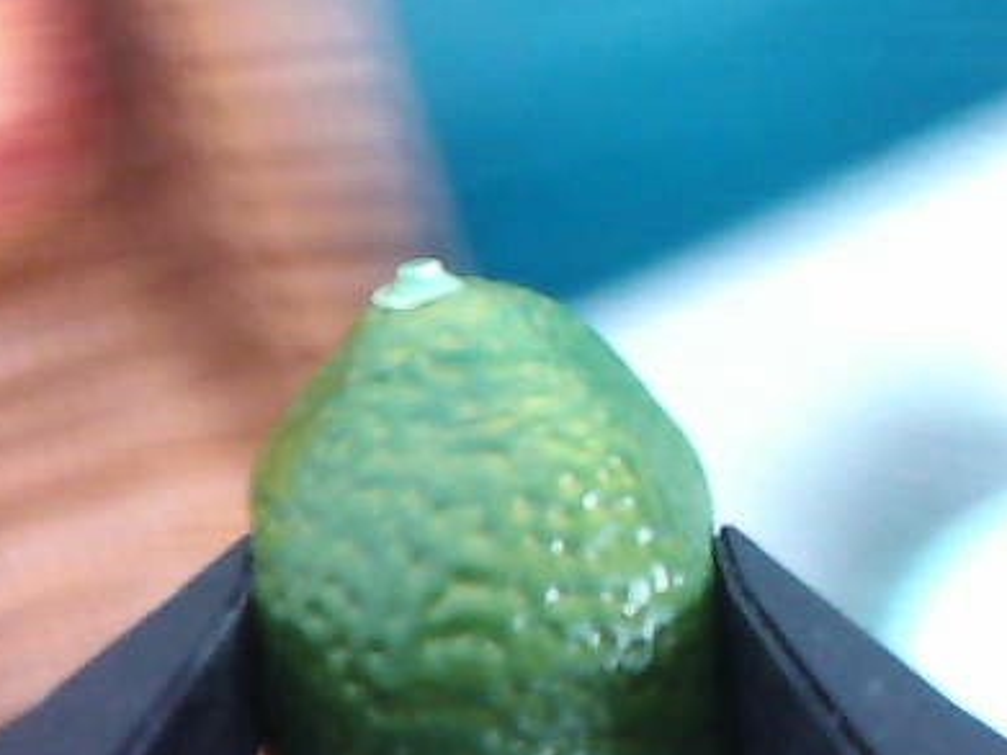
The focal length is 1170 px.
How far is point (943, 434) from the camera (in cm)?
31.0
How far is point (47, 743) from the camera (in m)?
0.082
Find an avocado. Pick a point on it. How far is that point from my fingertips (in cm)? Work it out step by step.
Where the fingertips would meet: pixel (505, 566), depth ≈ 12.3 cm
Avocado: pixel (482, 596), depth ≈ 9.4 cm
Ahead = object depth - fingertip depth = 9.4 - 12.3 = -2.9 cm
Right of the fingertips ≈ -0.2 cm
Down from the fingertips ≈ -0.4 cm
Distance = sqrt(ahead^2 + right^2 + down^2) = sqrt((-2.9)^2 + (-0.2)^2 + (-0.4)^2) = 2.9 cm
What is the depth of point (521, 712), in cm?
9.4
